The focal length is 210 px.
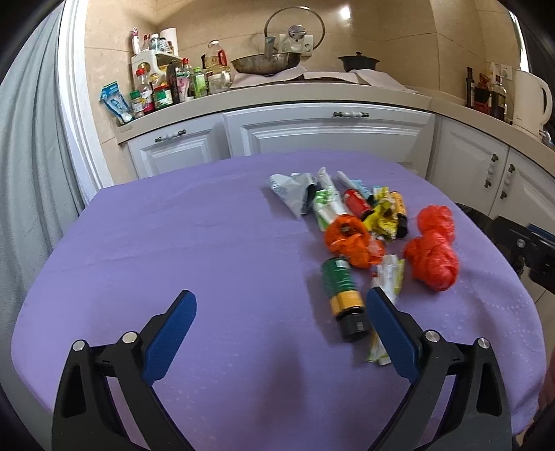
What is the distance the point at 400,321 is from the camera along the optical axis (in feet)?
0.25

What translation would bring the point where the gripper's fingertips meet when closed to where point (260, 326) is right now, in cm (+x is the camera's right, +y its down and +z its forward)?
(-1.6, 3.8, 2.5)

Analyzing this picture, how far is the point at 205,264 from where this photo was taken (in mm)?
216

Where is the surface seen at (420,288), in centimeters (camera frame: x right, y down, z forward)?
(12.8, 5.1, 16.0)

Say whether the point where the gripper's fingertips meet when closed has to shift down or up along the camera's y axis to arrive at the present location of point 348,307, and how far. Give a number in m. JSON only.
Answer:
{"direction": "down", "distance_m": 0.019}

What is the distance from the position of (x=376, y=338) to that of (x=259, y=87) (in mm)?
675

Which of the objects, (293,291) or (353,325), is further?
(293,291)

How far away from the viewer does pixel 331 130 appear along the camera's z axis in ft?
2.01

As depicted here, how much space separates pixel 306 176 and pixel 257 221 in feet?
0.30

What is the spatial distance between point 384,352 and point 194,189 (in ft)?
1.24

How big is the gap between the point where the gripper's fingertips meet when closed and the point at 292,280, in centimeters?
6.2

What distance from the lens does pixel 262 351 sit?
139 millimetres

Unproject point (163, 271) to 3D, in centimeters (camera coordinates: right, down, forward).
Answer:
(-13.0, 4.3, 21.0)

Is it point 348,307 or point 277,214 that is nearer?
point 348,307

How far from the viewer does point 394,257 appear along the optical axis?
168 millimetres

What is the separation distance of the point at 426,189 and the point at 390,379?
31.6 centimetres

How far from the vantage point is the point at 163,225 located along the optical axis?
283 mm

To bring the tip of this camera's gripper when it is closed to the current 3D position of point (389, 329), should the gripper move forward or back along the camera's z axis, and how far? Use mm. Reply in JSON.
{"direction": "back", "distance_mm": 48}

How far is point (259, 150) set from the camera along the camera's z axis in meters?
0.64

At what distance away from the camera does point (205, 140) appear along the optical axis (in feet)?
2.08

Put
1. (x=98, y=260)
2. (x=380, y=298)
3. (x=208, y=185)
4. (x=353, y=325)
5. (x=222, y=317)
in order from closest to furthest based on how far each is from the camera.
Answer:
(x=380, y=298) → (x=353, y=325) → (x=222, y=317) → (x=98, y=260) → (x=208, y=185)

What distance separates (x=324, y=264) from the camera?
0.18 meters

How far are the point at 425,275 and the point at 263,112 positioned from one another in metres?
0.60

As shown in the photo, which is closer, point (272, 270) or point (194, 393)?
point (194, 393)

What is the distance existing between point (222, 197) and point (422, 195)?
0.33 metres

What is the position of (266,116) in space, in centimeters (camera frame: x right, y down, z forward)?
(-4.3, -34.9, 56.8)

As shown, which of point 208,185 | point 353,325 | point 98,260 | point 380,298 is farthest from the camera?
point 208,185
